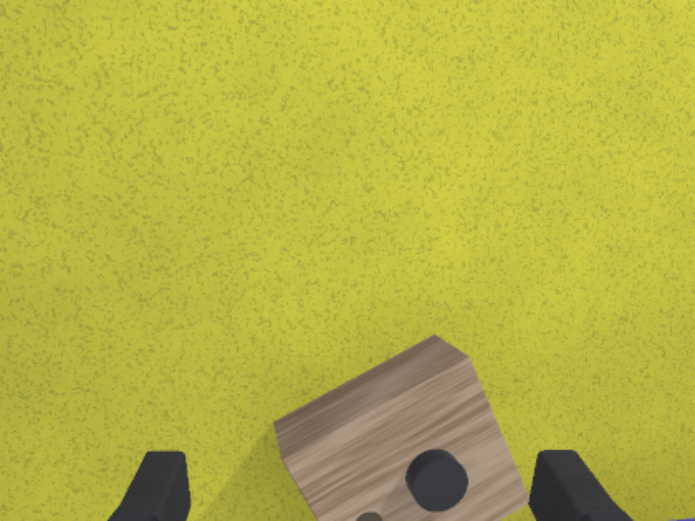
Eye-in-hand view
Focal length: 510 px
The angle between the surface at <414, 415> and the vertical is 90°.
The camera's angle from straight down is 15°.
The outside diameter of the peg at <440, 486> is 2 centimetres.
